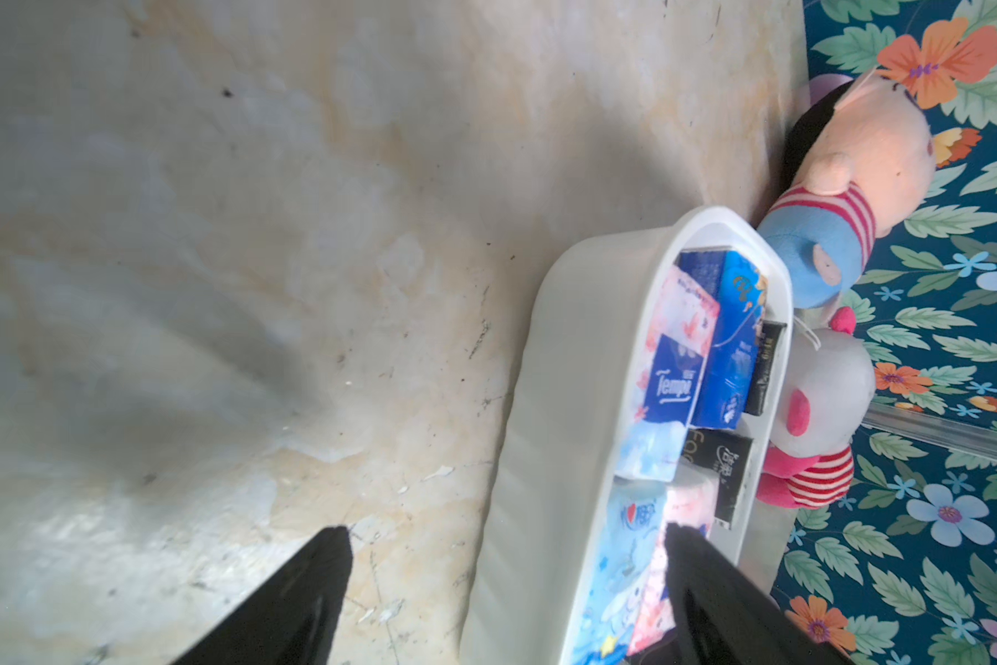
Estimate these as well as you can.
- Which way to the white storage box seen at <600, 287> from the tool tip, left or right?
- The white storage box seen at <600, 287>? right.
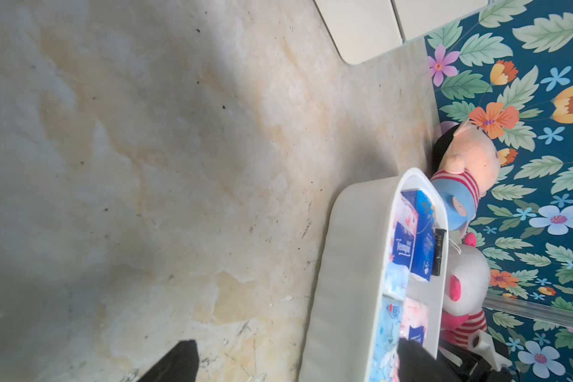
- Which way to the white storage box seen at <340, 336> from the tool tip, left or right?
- The white storage box seen at <340, 336>? right.
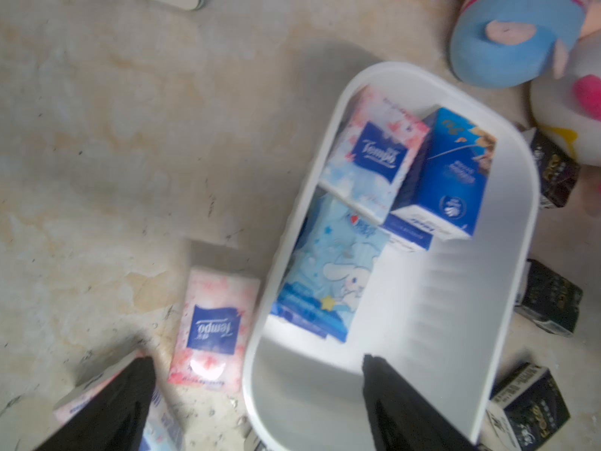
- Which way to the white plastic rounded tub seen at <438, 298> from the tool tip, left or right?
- The white plastic rounded tub seen at <438, 298>? right.
